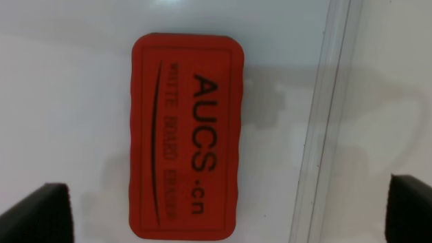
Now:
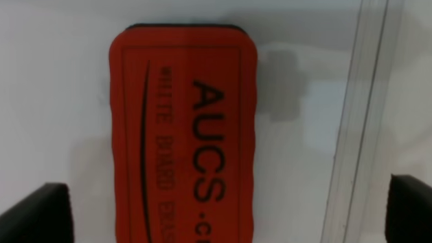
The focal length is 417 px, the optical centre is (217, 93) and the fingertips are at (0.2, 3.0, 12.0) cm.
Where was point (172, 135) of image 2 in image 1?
[176, 116]
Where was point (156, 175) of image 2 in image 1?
[163, 147]
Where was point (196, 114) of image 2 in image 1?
[196, 101]
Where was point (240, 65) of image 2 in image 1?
[231, 64]
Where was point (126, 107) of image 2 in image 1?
[142, 93]
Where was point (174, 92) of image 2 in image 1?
[179, 83]
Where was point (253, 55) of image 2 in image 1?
[241, 57]
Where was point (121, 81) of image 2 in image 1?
[140, 73]
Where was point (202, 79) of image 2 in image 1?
[201, 73]
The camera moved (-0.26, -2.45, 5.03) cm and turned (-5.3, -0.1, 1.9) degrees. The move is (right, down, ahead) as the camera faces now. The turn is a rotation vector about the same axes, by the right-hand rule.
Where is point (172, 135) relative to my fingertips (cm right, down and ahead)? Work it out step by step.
In image 1: (176, 116)
Lens distortion: small
Corrected for the turn = (176, 116) rotated by (5.3, 0.1, -1.9) degrees = (177, 79)
Disparity in y = 79 - 135 = -56 px
Pixels from centre = 79 - 93 = -14 px
Depth = (focal length * move down - pixels from centre * move ahead) / disparity = (417 * (-2.45) - (-14) * 5.03) / (-56) = (-1021.65 - (-70.42)) / (-56) = -951.23 / (-56) = 17.0 cm
Right of the camera = (x - centre x) * depth / focal length = (172 - 217) * 17.0 / 417 = -1.8 cm
Down from the camera = (y - centre y) * depth / focal length = (135 - 93) * 17.0 / 417 = 1.7 cm
Offset = (right, down, depth) - fingertips = (-1.8, 1.7, 17.0) - (0.2, 3.0, 12.0) = (-2.0, -1.3, 5.0) cm
Between the fingers? no
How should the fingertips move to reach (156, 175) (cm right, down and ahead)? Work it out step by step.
In image 1: (163, 147)
Lens distortion: small
Corrected for the turn = (163, 147) rotated by (5.3, 0.1, -1.9) degrees = (165, 110)
Disparity in y = 110 - 175 = -65 px
Pixels from centre = 110 - 93 = 17 px
Depth = (focal length * move down - pixels from centre * move ahead) / disparity = (417 * (-2.45) - 17 * 5.03) / (-65) = (-1021.65 - 85.51) / (-65) = -1107.16 / (-65) = 17.0 cm
Right of the camera = (x - centre x) * depth / focal length = (156 - 217) * 17.0 / 417 = -2.5 cm
Down from the camera = (y - centre y) * depth / focal length = (175 - 93) * 17.0 / 417 = 3.3 cm
Offset = (right, down, depth) - fingertips = (-2.5, 3.3, 17.0) - (0.2, 3.0, 12.0) = (-2.7, 0.3, 5.0) cm
Between the fingers? no
